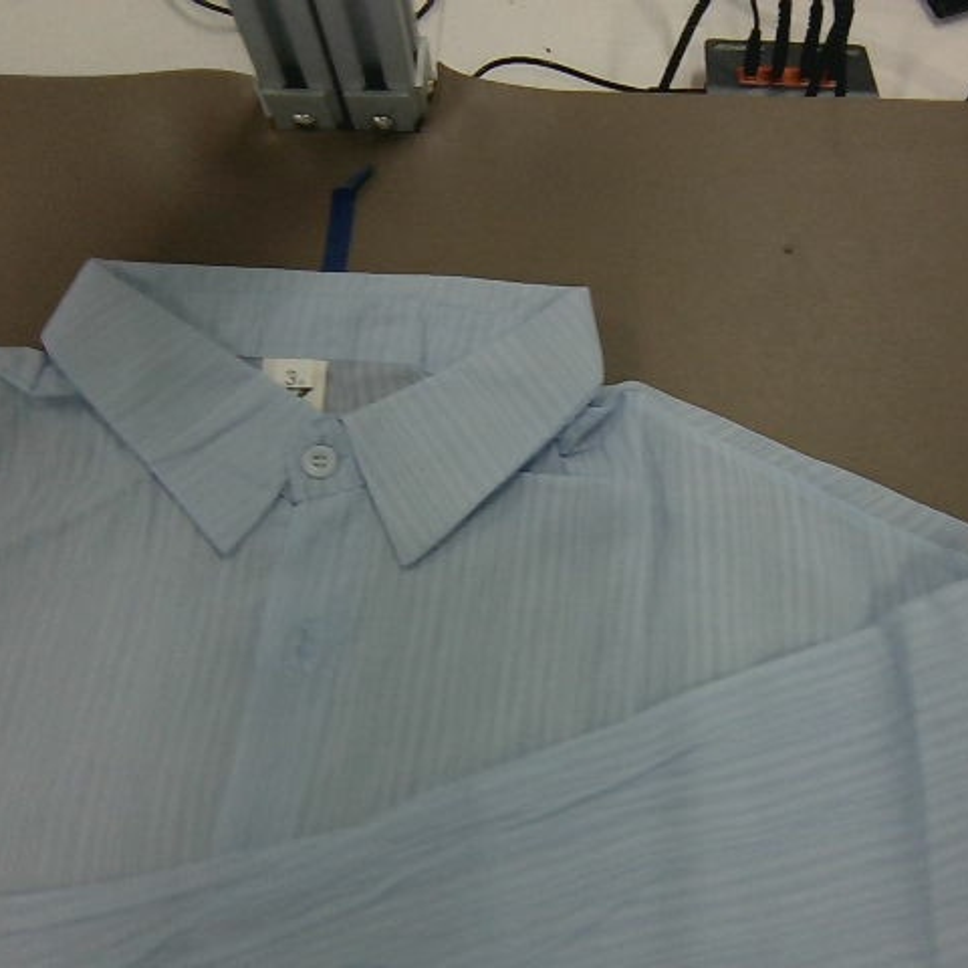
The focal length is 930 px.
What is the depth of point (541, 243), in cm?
38.5
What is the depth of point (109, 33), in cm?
55.3
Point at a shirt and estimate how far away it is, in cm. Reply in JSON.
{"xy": [485, 660], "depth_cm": 32.8}
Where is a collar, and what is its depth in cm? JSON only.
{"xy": [144, 337], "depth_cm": 36.6}
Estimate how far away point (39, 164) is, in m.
0.396
